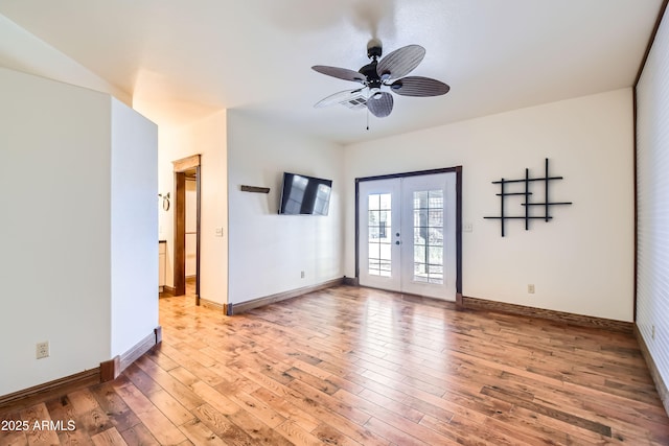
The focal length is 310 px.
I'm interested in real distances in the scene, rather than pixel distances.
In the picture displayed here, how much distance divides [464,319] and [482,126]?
8.86ft

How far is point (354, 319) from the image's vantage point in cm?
394

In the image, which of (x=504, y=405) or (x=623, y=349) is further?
(x=623, y=349)

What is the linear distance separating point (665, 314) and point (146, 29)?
14.3 feet

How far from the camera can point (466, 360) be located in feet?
9.06

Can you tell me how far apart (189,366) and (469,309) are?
363 cm

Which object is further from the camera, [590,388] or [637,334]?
[637,334]

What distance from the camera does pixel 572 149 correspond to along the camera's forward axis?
12.3 feet

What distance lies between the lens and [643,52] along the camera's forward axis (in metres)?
2.67

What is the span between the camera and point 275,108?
13.1 feet

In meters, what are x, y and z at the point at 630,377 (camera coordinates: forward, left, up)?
(2.45, -2.38, -1.24)

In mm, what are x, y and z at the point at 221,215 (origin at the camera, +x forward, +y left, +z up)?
(4211, 1566, 101)

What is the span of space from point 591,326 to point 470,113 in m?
3.04

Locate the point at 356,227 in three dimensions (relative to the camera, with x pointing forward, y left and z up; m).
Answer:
(5.85, -0.43, -0.08)

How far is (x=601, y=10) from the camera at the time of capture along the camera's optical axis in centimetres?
214

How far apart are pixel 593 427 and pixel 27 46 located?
4.84m

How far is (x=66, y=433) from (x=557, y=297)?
4874 mm

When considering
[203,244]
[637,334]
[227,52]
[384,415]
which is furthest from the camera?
[203,244]

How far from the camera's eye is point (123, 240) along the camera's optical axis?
2.65 metres

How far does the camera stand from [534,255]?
4008mm

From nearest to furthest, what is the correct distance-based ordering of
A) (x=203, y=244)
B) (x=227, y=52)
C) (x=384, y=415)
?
(x=384, y=415)
(x=227, y=52)
(x=203, y=244)

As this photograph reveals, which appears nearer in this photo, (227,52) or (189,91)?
(227,52)

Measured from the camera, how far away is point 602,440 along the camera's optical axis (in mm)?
1761
